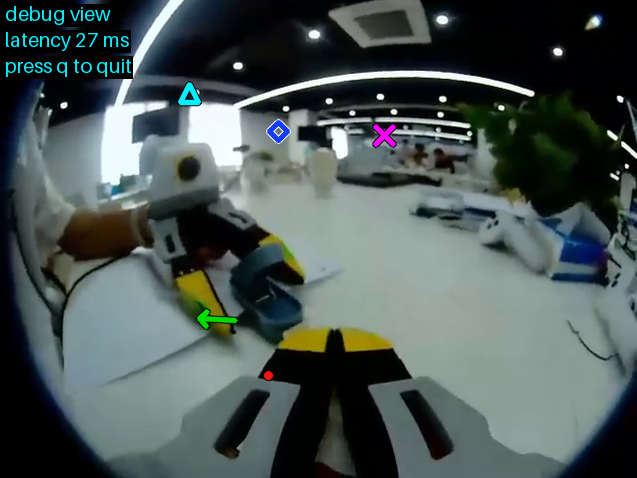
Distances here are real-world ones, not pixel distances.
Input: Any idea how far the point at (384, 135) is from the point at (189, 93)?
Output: 4.96 meters
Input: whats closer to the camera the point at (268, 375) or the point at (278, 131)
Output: the point at (268, 375)
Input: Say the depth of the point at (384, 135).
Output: 4.99 meters
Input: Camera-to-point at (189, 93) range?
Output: 3.19 meters
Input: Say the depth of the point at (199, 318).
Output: 0.13 meters
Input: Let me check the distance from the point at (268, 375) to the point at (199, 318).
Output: 0.10 meters
